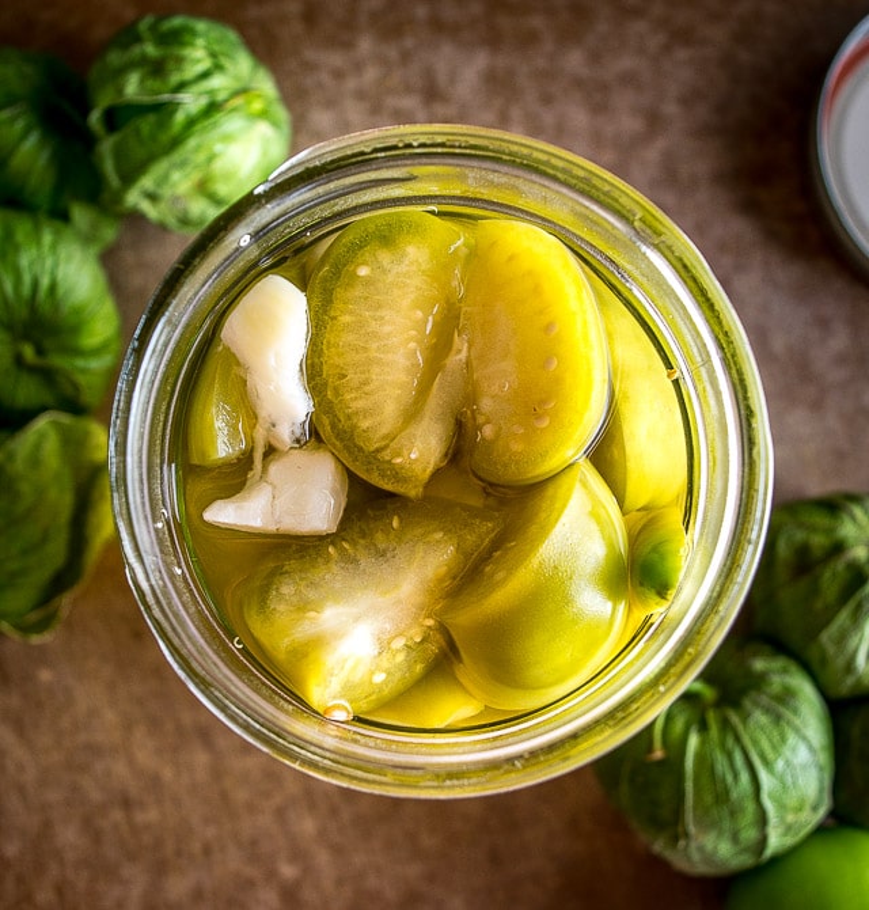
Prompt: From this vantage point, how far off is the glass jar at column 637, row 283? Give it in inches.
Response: 9.2 inches

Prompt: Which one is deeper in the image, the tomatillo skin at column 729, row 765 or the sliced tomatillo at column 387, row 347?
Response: the tomatillo skin

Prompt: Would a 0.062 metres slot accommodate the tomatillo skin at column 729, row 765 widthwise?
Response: yes

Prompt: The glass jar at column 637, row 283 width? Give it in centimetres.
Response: 9.1 centimetres

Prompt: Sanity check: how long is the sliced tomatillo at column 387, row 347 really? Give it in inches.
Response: 1.4 inches

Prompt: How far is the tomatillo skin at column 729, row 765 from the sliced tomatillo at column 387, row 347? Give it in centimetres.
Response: 11.4 centimetres

